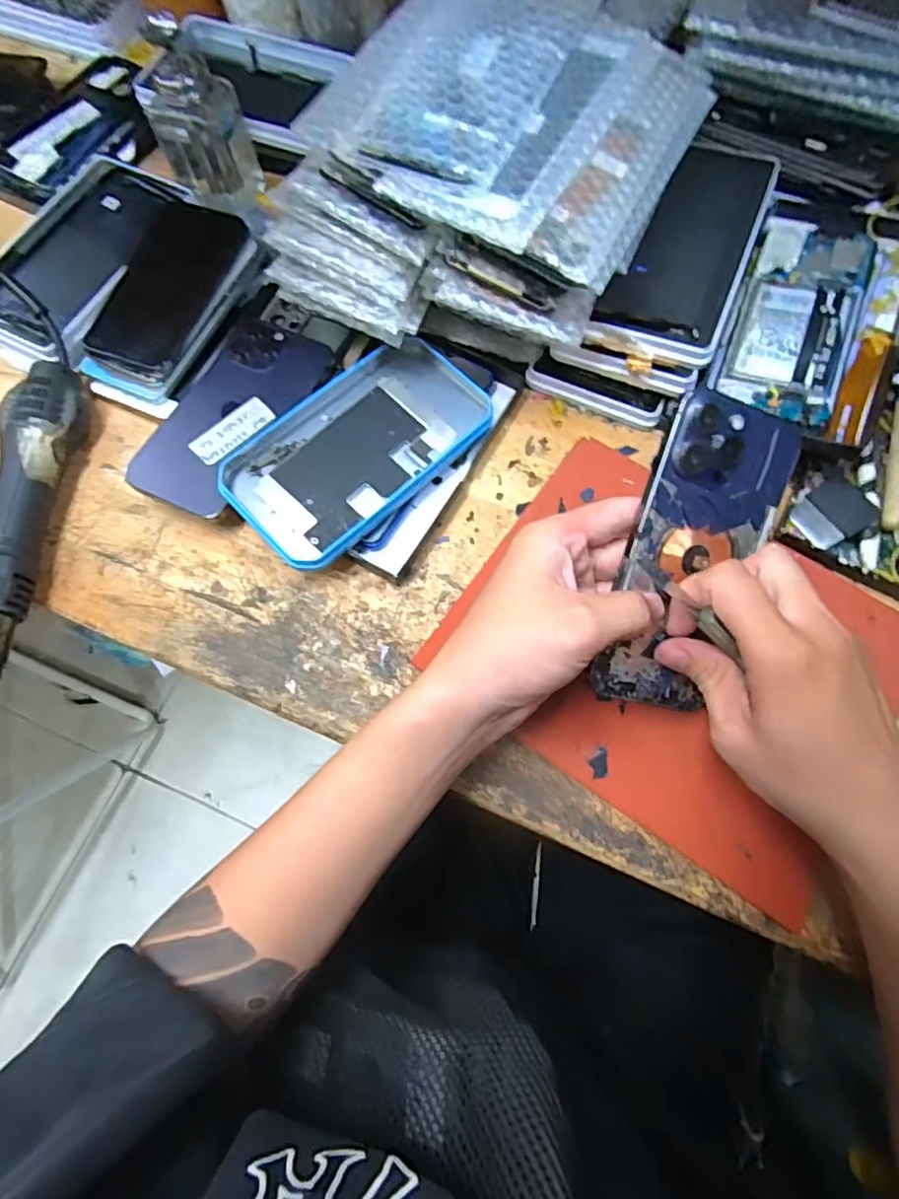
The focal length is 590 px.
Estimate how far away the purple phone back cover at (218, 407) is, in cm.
41.2
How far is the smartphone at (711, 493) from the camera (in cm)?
30.4
